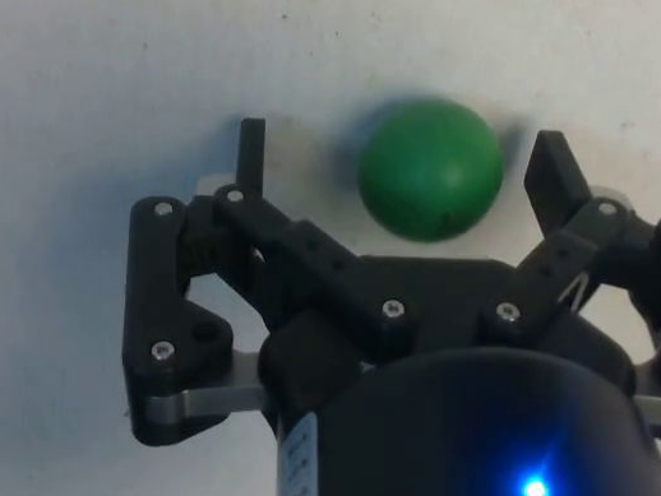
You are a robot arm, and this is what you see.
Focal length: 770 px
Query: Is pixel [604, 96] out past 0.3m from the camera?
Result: no
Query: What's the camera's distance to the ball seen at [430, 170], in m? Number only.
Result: 0.218
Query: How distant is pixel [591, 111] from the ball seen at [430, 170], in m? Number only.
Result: 0.068
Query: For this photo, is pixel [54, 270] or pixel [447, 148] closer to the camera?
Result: pixel [447, 148]
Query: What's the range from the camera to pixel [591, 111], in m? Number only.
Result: 0.251
